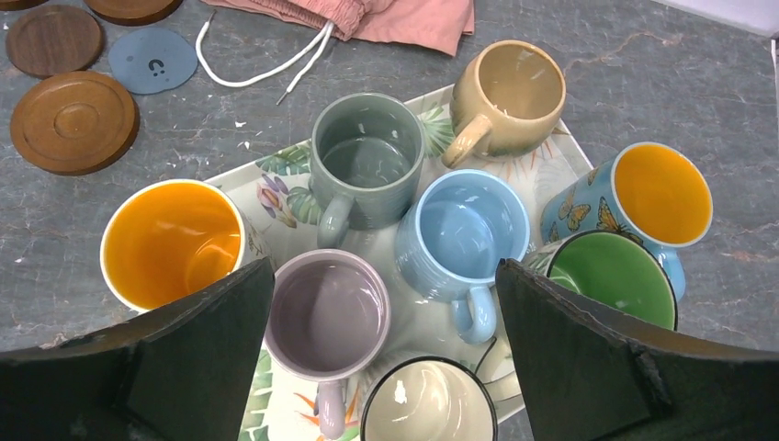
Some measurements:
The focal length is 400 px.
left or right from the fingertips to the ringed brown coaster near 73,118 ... left
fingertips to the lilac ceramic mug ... 220 mm
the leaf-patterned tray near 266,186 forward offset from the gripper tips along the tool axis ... 191 mm
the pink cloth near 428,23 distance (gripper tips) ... 374 mm
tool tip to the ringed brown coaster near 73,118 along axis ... 239 mm
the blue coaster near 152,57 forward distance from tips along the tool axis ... 317 mm
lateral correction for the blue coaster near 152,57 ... left 247 mm
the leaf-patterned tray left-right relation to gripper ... left
